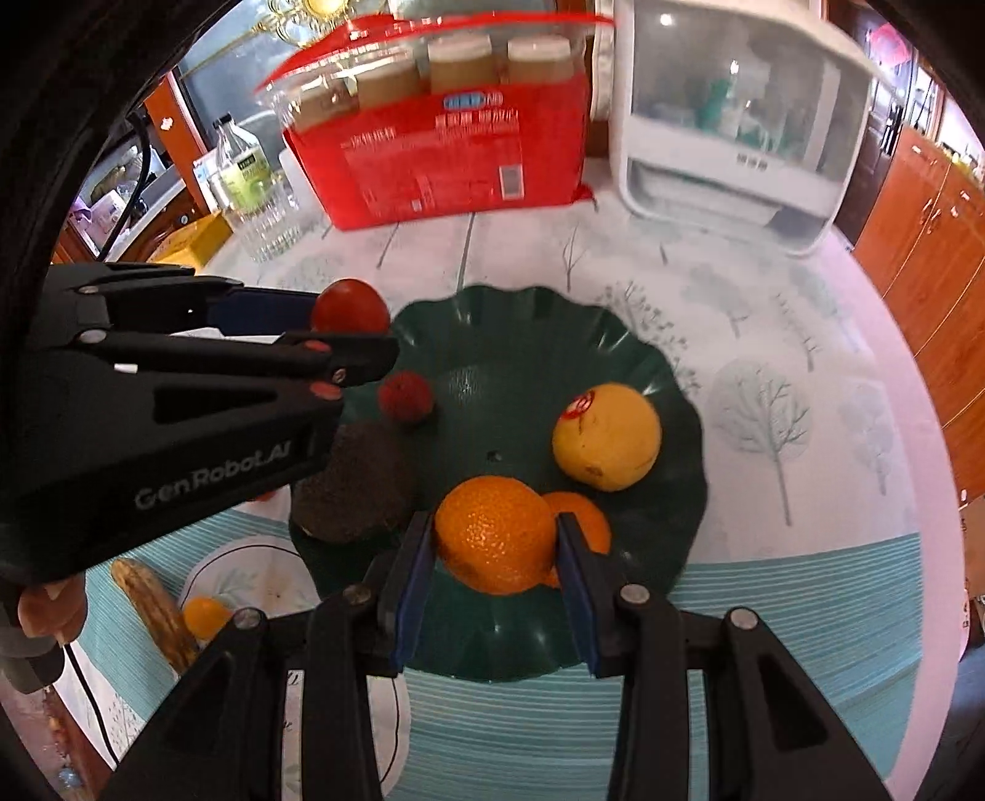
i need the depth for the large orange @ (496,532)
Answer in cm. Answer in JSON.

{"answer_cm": 10.2}

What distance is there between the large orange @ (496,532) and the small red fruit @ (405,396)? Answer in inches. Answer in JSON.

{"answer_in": 5.3}

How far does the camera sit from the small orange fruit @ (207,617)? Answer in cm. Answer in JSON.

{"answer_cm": 16.1}

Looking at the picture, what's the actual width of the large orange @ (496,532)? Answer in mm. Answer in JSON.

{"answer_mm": 35}

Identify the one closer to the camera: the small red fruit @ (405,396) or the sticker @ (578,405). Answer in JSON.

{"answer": "sticker"}

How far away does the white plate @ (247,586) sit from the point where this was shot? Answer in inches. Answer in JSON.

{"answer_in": 7.6}

